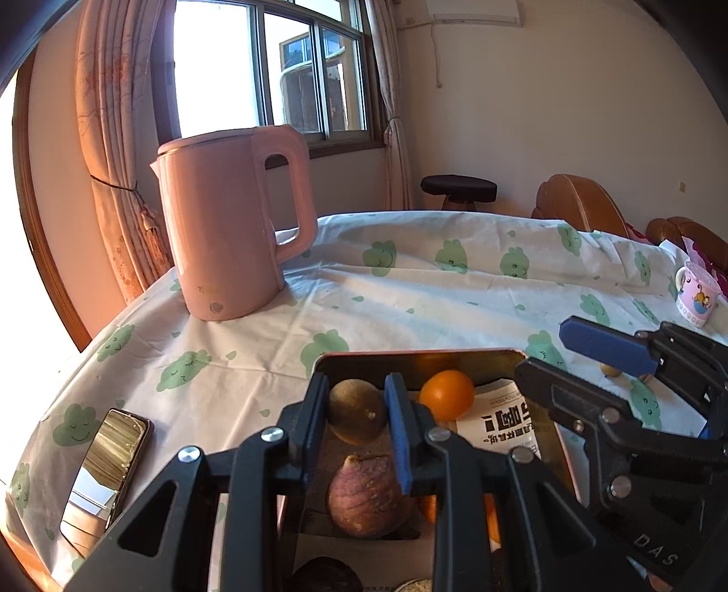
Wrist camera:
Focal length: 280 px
At what distance from the camera does the brown round fruit near x=355, y=412 appear? Give it in centimeters. Roughly is fine. Answer in JSON.
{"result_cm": 10}

From this vantage point, how far off is the metal tin box near x=423, y=359? Give it in centimeters. Roughly is fine. Answer in JSON.
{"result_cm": 18}

please estimate depth for the orange near x=447, y=394
Give it in centimeters. Roughly is fine. Answer in JSON.
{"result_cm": 16}

Tell me how much more distant the pink kettle near x=228, y=223 is than the printed paper packet near x=501, y=424. Give it in centimeters. Roughly is fine. Answer in JSON.
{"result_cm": 10}

From this vantage point, how far off is the purple-brown fruit near x=364, y=497? Give it in centimeters. Roughly is fine. Answer in JSON.
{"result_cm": 10}

Point x=139, y=314 and point x=311, y=426: which of them is farther from the lens? Answer in JSON.
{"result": "point x=139, y=314"}

